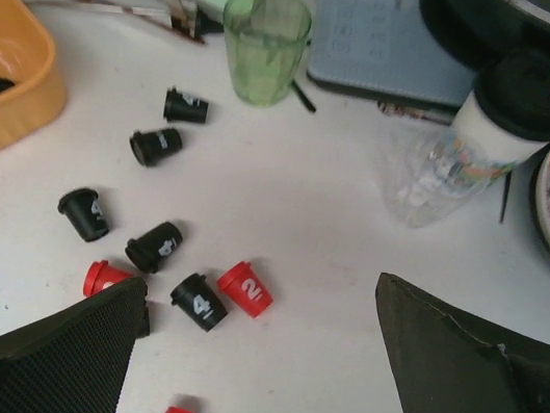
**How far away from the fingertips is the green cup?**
0.360 m

